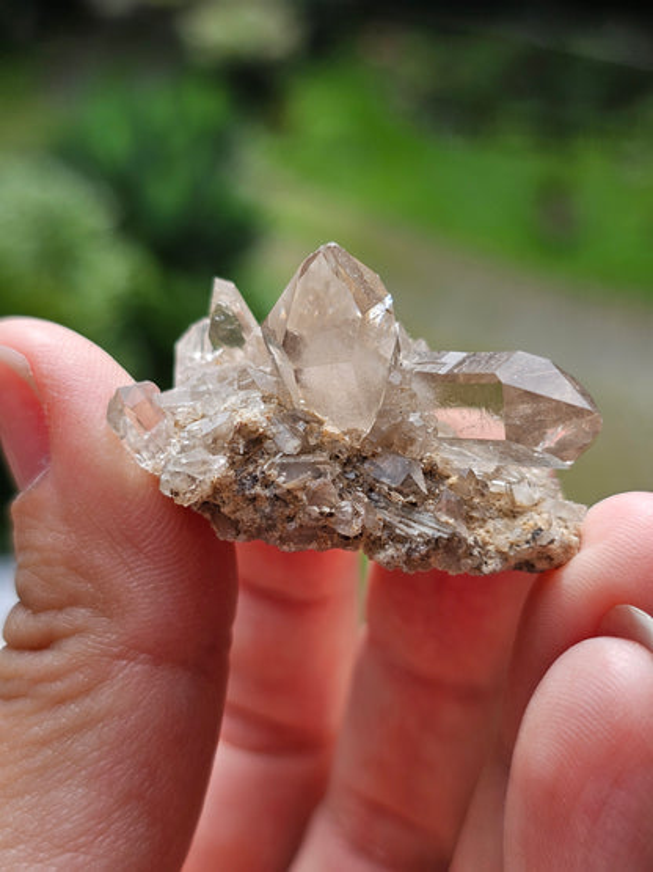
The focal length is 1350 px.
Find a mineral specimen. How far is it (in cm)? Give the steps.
Position in the image: (363, 431)
Endpoints: (123, 388), (584, 511)
Size in the image = √((584 - 123)² + (511 - 388)²) = 477 px
Physical size ≈ 4.2 cm
Distance = focal length × physical size / size in the image = 1350 × 4.2 / 477 = 11.9 cm
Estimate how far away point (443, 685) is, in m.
0.139
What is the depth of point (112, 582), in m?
0.119
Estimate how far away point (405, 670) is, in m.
0.141
